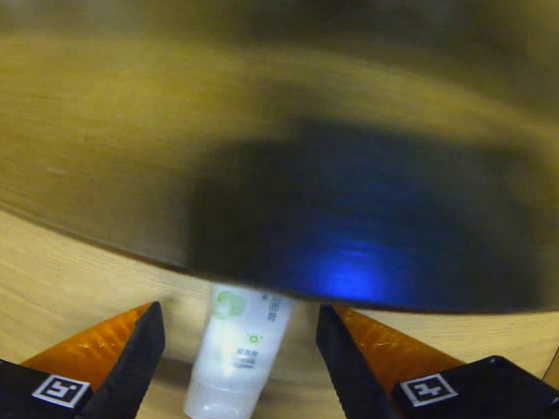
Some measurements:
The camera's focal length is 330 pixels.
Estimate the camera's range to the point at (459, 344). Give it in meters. 0.165
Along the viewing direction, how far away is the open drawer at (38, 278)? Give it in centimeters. 15.8
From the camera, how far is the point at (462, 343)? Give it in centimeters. 16.5
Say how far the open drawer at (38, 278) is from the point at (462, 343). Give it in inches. 10.3
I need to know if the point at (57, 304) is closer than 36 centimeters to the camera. Yes.
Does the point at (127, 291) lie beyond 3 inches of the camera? Yes.
